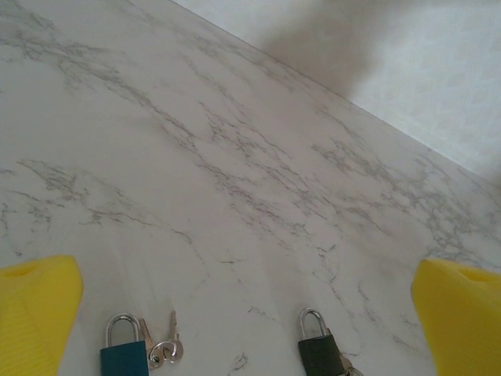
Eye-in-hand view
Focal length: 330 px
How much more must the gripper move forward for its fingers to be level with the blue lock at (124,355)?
1.5 inches
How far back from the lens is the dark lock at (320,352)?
9.5 inches
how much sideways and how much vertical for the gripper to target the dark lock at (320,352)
right 2.2 inches, down 6.4 inches
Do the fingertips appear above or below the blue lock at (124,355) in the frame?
above
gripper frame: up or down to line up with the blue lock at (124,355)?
down
